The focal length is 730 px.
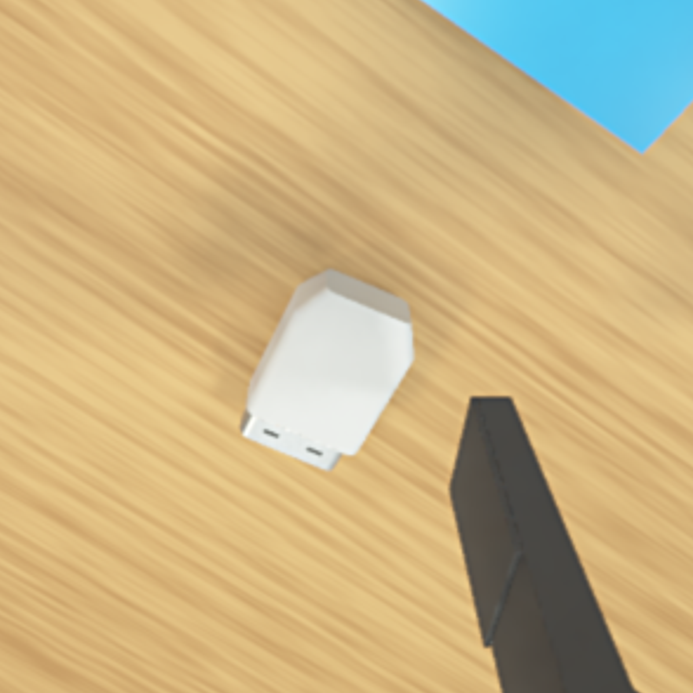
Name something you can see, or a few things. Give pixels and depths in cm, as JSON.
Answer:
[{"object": "plug", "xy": [328, 368], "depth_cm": 13.7}]

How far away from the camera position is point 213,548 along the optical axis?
180 millimetres

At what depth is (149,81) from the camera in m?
0.12

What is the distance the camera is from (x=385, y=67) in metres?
0.12

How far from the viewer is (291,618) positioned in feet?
0.63

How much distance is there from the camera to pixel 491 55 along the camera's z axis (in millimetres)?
120
